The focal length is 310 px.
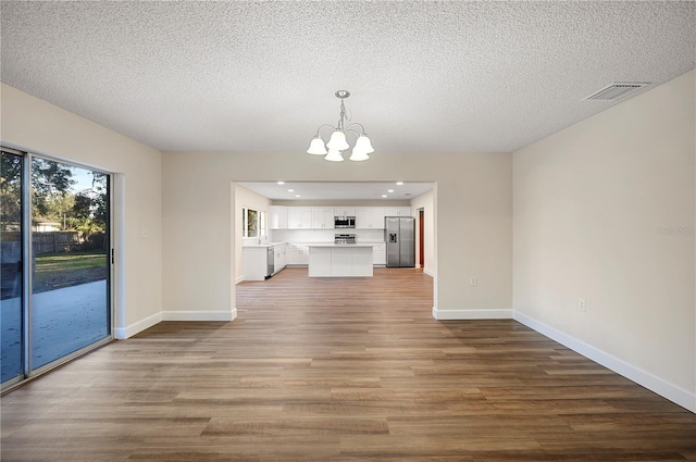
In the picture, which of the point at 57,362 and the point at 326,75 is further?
the point at 57,362

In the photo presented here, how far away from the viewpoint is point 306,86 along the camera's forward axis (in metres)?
2.35

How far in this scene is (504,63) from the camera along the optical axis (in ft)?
6.77

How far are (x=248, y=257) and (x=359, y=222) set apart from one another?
4.08m

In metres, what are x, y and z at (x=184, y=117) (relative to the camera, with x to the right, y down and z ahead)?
(-1.59, -1.10, 3.03)

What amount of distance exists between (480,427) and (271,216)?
9094 mm

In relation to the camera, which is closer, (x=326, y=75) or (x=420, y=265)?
(x=326, y=75)

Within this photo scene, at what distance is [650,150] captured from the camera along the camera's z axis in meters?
2.48

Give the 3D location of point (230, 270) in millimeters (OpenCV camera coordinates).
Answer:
(-1647, 547, 4352)

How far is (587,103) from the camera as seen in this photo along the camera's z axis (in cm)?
274

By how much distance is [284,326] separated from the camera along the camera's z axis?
411 cm

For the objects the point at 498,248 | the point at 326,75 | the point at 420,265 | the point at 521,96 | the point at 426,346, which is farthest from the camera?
the point at 420,265

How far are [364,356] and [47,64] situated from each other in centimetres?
339

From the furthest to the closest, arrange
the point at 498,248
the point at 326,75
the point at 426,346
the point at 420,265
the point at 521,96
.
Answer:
1. the point at 420,265
2. the point at 498,248
3. the point at 426,346
4. the point at 521,96
5. the point at 326,75

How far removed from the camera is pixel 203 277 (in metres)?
4.35

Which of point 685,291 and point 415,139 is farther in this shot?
point 415,139

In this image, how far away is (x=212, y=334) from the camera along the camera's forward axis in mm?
3809

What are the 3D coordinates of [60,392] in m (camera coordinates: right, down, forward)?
(-2.26, 1.27, 2.45)

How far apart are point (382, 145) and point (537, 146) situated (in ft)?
6.33

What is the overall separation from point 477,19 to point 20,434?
3640 millimetres

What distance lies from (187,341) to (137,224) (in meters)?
1.59

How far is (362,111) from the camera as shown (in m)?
2.84

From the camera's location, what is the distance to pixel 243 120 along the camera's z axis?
3.09m
